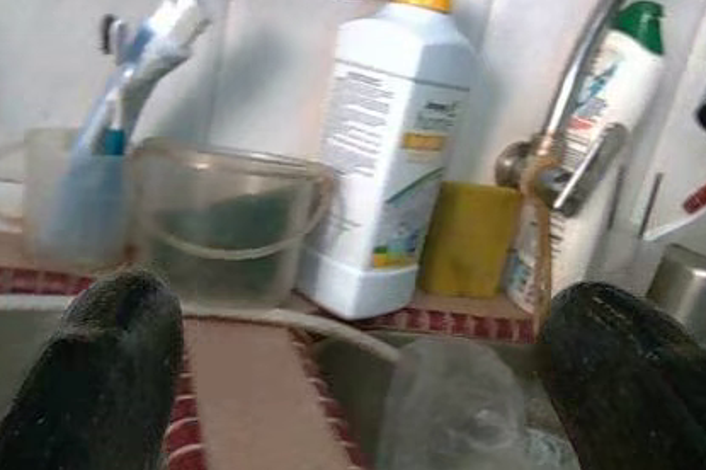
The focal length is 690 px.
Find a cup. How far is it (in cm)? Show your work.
Position in the image: (74, 218)
Endpoints: (52, 128), (52, 263)
Size in the image = 263 - 128 = 135 px
True size ≈ 8.6 cm
Distance from the camera = focal length · true size / size in the image = 690 · 8.6 / 135 = 44.0 cm
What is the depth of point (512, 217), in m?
0.55
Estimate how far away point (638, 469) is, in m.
0.08
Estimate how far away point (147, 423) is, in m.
0.09
